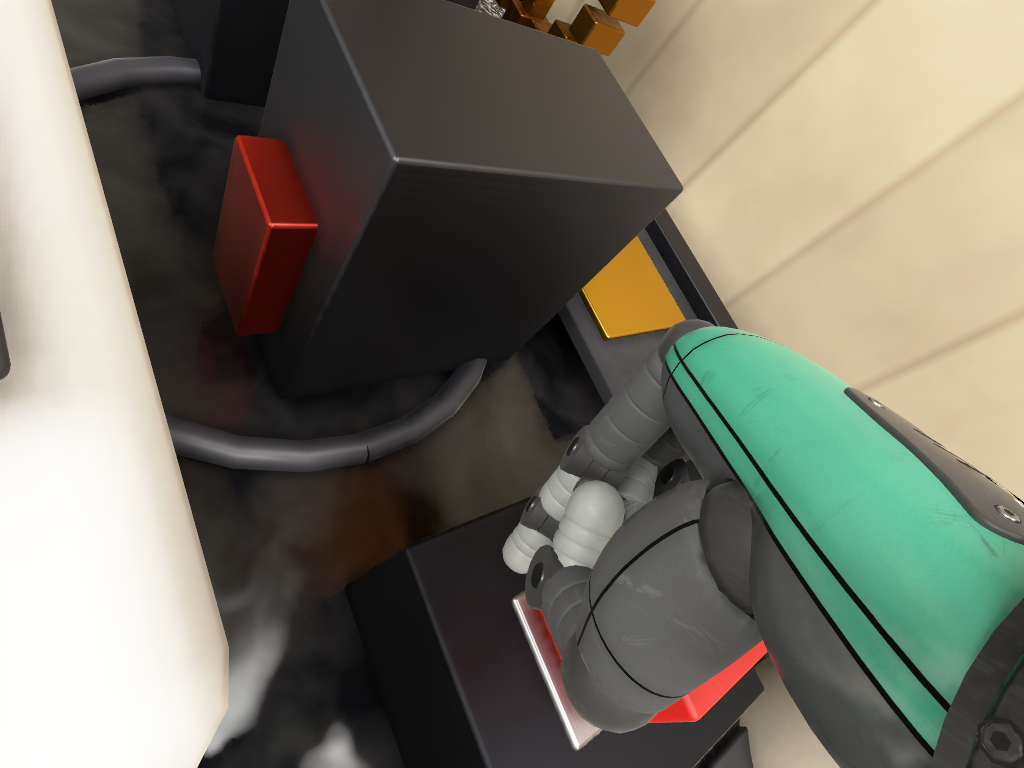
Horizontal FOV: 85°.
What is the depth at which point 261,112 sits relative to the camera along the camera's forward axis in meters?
0.359

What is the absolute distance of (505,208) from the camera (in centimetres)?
20.8

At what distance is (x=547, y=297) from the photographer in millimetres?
302

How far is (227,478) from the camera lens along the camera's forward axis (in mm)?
248

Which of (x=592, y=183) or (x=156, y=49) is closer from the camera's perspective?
(x=592, y=183)

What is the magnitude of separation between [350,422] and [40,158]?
0.645ft

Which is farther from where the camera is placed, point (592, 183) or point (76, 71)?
point (76, 71)

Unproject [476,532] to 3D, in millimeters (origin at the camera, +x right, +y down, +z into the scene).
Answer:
(-14, 57, 215)

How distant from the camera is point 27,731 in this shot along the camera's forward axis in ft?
0.226

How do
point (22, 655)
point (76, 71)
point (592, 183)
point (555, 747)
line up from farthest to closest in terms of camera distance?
point (76, 71) > point (592, 183) > point (555, 747) > point (22, 655)

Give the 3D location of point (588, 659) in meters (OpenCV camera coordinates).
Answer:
(0.015, 0.054, 0.110)

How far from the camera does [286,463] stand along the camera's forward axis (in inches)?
10.13

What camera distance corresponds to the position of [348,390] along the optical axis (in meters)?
0.299

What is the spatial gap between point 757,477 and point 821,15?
0.538 meters

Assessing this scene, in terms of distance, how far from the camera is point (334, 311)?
0.731ft

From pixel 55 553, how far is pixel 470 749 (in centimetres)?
15.3

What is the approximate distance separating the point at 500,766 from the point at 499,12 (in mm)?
717

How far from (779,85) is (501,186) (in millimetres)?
434

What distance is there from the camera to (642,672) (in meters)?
0.101

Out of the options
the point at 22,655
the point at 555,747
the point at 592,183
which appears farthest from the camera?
the point at 592,183

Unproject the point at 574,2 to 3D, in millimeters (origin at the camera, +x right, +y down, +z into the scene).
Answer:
(72, -442, 649)

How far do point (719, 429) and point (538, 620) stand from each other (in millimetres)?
136
